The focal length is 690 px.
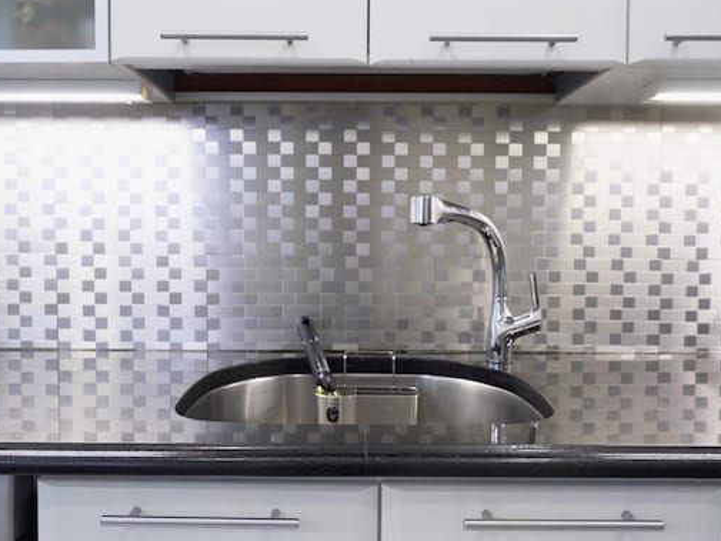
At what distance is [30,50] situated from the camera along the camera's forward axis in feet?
3.87

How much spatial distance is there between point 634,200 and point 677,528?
0.80 m

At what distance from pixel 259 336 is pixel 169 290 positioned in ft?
0.75

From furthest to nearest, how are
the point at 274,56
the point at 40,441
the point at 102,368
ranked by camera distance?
the point at 102,368 → the point at 274,56 → the point at 40,441

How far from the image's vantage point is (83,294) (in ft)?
5.12

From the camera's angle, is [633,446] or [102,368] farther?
[102,368]

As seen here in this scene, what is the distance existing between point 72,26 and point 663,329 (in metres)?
1.37

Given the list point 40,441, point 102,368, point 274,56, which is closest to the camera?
point 40,441

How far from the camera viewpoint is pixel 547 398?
1.21 metres

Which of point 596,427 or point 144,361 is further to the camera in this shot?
point 144,361

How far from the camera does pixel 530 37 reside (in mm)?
1152

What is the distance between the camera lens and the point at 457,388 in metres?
1.47

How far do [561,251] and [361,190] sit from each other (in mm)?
473

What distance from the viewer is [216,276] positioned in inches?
61.3

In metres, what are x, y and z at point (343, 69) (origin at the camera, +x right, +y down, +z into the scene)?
(-0.03, -0.38, 1.28)

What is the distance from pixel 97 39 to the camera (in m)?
1.17

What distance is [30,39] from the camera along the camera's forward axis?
1188mm

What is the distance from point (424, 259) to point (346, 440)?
0.68 meters

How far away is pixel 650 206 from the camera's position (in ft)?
5.10

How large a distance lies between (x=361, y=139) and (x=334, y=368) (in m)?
0.52

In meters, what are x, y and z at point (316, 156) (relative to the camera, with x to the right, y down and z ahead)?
(-0.10, -0.26, 1.54)

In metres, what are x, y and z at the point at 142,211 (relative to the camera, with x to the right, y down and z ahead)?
(-0.49, -0.13, 1.54)
